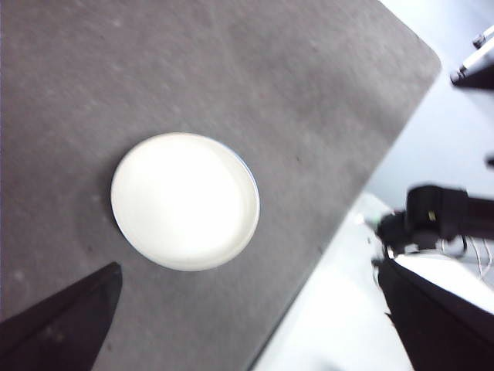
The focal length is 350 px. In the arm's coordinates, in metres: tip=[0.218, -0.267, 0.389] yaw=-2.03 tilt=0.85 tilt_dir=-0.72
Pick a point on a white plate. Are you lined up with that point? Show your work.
White plate: pixel (186, 195)
Spot straight below the gripper: (172, 334)
Error right in the image ≈ -0.001 m
Error up in the image ≈ 0.184 m
Image right, in the arm's axes = (cos(yaw), sin(yaw)) = (cos(-2.03), sin(-2.03)) = (-0.443, -0.896)
Image up, in the arm's axes = (-sin(yaw), cos(yaw)) = (0.896, -0.443)
Move = error right * image right + error up * image up = -0.001 * (-0.443, -0.896) + 0.184 * (0.896, -0.443) = (0.165, -0.081) m
New position = tip + move = (0.218, -0.267) + (0.165, -0.081) = (0.383, -0.348) m
Length of the move = sqrt(0.165^2 + (-0.081)^2) = 0.184 m
Lined up (within 0.02 m)? 0.184 >= 0.02, so no
